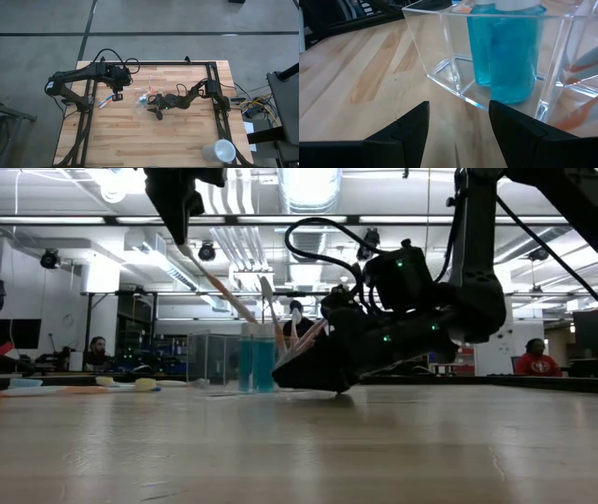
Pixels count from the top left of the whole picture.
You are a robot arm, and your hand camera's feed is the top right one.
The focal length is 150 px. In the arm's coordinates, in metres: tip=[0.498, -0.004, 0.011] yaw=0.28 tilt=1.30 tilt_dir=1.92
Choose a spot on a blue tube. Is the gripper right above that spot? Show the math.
Blue tube: at (504, 60)
Spot straight below the gripper: (467, 128)
Offset right in the image ≈ 0.036 m
Offset up in the image ≈ 0.020 m
Image right, in the arm's axes = (cos(yaw), sin(yaw)) = (cos(0.28), sin(0.28)) = (0.961, 0.276)
Image up, in the arm's axes = (-sin(yaw), cos(yaw)) = (-0.276, 0.961)
Move = offset right × image right + offset up × image up = 0.036 × (0.961, 0.276) + 0.020 × (-0.276, 0.961) = (0.029, 0.029) m
Target = tip + move = (0.498, -0.004) + (0.029, 0.029) = (0.527, 0.025) m
Length of the move = √(0.029² + 0.029²) = 0.041 m
Lined up (within 0.02 m)? 0.041 ≥ 0.02, so no
